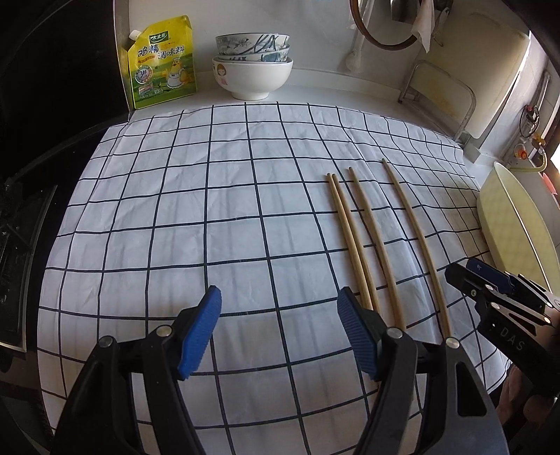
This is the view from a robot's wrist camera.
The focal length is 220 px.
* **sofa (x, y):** Not found.
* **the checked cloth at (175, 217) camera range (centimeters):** 16.8
